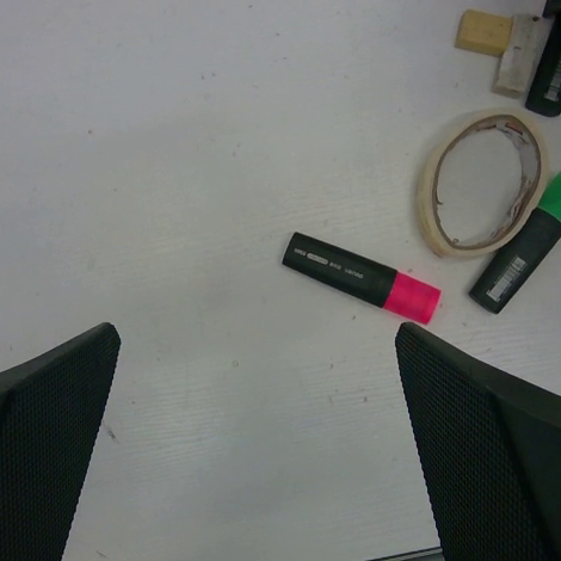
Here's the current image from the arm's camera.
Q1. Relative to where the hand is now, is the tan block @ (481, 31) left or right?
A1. Right.

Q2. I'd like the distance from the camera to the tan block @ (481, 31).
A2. Around 12.3 inches.

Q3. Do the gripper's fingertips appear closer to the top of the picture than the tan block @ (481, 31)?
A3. No.

